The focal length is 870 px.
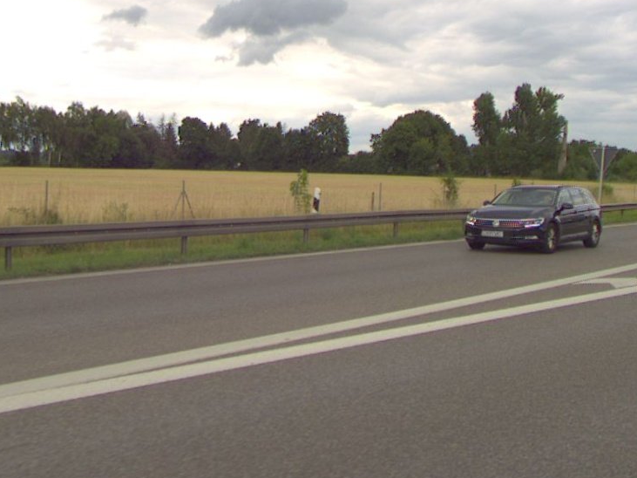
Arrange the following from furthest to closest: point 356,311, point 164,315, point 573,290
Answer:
point 573,290
point 356,311
point 164,315

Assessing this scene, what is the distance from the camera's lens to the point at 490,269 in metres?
15.1

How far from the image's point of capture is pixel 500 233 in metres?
19.8

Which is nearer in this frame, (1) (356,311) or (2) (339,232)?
(1) (356,311)

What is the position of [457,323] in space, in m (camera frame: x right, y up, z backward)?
(1.38, -0.82, -9.37)

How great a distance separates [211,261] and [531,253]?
23.0 ft

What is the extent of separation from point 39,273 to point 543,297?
22.9 ft

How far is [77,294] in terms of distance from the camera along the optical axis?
10532 mm

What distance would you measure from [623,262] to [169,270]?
8355mm

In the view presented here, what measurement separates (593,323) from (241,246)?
29.9 feet

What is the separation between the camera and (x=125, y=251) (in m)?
16.3

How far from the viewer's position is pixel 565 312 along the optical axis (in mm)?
10536

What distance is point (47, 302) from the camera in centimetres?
970

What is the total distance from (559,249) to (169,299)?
1158 cm

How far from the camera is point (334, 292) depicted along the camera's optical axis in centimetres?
1160

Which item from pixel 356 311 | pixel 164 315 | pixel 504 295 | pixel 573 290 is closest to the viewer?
pixel 164 315

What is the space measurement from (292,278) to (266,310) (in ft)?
10.0

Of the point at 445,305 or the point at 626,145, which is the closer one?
the point at 445,305

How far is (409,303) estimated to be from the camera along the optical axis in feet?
35.3

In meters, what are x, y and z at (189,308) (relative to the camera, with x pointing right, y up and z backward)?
(-1.47, -0.76, -9.80)

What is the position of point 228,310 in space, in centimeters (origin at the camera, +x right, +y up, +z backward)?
(-103, -77, -979)

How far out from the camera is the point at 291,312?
9.66 metres

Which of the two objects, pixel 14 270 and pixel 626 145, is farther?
pixel 626 145
